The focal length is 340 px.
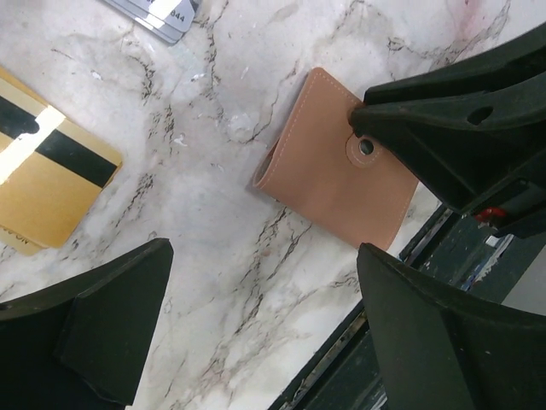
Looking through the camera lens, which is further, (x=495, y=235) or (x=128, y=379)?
(x=495, y=235)

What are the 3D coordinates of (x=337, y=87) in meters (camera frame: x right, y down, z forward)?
(0.035, -0.068, 0.187)

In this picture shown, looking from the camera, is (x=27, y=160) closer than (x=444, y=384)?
No

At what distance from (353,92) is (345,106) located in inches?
0.88

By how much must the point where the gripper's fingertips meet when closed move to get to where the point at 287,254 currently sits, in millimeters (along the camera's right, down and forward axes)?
(14, 10, 66)

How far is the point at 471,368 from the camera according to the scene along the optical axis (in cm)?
6.1

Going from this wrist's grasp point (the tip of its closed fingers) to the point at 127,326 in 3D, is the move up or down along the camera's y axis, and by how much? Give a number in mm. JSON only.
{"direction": "down", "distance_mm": 19}

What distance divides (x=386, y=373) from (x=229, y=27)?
0.167 metres

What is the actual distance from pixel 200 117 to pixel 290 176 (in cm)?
5.6

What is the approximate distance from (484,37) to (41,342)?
30.5 cm

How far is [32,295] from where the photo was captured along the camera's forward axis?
8.5cm

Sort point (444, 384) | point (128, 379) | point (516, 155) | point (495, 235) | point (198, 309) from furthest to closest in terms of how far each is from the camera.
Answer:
1. point (198, 309)
2. point (495, 235)
3. point (516, 155)
4. point (128, 379)
5. point (444, 384)

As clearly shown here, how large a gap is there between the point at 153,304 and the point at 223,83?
0.370 feet

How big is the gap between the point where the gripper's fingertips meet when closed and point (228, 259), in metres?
0.055

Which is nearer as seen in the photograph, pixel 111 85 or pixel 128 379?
pixel 128 379

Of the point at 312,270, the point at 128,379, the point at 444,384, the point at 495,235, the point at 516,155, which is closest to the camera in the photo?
the point at 444,384

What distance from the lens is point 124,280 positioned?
4.11 inches

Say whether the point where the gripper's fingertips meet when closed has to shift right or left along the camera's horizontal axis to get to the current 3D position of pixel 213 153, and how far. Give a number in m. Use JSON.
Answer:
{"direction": "left", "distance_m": 0.027}

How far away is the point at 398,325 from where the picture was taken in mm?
97

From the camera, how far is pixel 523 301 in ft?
1.150

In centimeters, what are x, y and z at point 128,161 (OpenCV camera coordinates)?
(-7.2, -2.3, 16.3)

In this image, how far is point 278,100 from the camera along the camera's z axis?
0.614 ft

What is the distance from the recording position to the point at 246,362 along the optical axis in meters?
0.222

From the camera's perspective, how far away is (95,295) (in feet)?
0.288

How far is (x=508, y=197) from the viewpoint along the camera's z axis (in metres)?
0.142

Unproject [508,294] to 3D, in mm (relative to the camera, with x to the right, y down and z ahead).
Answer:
(235, 86, 333)

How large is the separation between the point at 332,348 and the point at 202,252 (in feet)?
0.453
